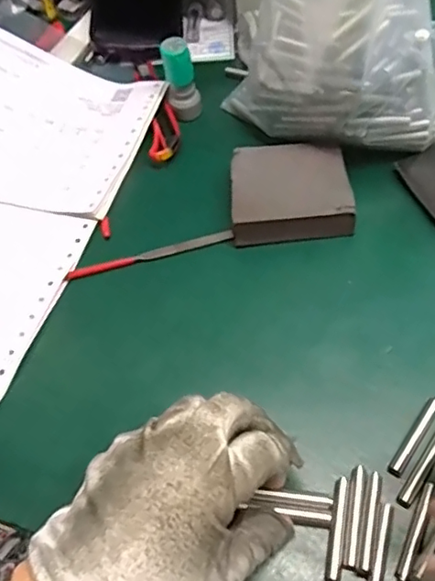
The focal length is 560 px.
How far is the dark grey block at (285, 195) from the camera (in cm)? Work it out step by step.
Endpoints: (230, 195), (354, 195)
Physical size: about 8.6 cm
Size in pixels = 354 - 230 = 124 px
Distance = focal length * physical size / size in pixels = 560 * 8.6 / 124 = 38.8 cm
